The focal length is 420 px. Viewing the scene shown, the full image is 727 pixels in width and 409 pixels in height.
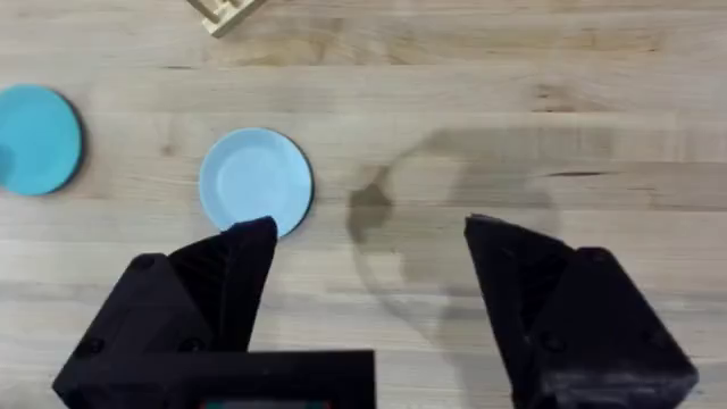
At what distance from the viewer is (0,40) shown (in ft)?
1.428

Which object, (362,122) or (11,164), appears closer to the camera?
(362,122)

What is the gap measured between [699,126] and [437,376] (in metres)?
0.341

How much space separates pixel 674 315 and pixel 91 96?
0.618 metres

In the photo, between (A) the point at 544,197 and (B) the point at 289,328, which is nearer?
(A) the point at 544,197

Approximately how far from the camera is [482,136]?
0.399 metres

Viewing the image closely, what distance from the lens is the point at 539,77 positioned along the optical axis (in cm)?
39.1

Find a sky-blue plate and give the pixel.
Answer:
(256, 180)

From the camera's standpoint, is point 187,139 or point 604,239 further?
point 187,139

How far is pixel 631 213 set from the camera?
39.1 centimetres

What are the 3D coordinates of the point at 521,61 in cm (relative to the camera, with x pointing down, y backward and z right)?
(-12.9, -39.1, 14.5)

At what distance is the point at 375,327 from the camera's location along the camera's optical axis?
16.49 inches

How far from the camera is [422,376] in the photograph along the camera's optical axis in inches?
16.44

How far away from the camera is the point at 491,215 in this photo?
0.402 meters

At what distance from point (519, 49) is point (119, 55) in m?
0.399

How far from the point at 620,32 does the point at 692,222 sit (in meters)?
0.189

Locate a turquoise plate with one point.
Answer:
(34, 139)

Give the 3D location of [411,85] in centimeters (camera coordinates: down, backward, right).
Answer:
(-10.9, -40.2, 4.2)

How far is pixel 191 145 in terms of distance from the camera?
0.424m
